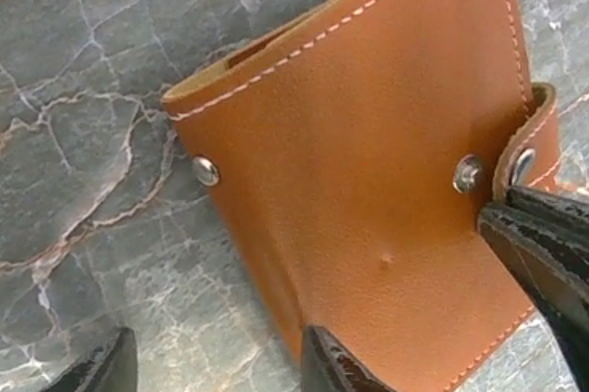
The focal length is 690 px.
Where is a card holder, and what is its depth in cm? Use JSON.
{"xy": [375, 108], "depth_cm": 13.8}
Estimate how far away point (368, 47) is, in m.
0.132
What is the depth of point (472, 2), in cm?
14.0
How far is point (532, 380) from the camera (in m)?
0.218
